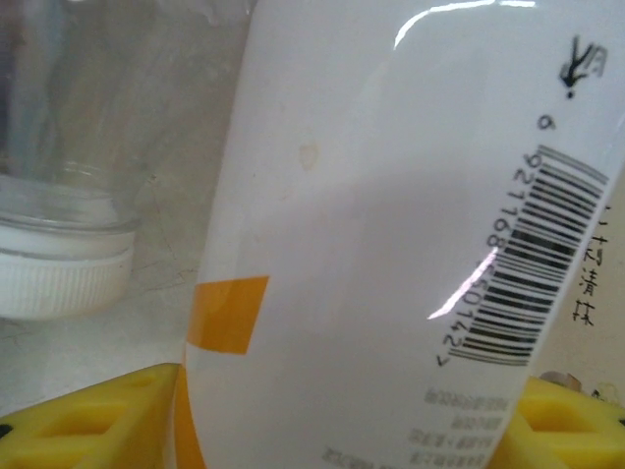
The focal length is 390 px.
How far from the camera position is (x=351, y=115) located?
0.171 feet

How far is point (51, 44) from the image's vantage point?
0.101 metres

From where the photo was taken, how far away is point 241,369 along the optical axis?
0.060 meters

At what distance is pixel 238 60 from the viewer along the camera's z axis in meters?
0.105

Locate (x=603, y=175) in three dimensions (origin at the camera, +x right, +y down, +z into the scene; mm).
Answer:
(39, -8, 52)

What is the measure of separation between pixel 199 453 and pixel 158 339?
6.2cm

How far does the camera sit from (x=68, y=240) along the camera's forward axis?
6.8 cm

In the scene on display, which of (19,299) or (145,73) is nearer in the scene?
(19,299)

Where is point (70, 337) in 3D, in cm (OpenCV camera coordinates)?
(-7.5, 3.2, 11.7)

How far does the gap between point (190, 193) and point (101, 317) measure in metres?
0.048

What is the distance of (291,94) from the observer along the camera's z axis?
0.056 meters

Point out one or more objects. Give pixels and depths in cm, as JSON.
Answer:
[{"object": "white-labelled bottle", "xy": [392, 196], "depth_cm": 5.1}]

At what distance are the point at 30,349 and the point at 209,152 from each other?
0.083 m

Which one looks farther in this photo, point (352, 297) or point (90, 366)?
point (90, 366)

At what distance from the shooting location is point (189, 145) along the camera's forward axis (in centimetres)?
10.8

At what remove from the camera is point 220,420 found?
6.2cm

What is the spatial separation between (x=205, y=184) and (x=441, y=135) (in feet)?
0.254

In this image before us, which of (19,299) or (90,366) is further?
(90,366)
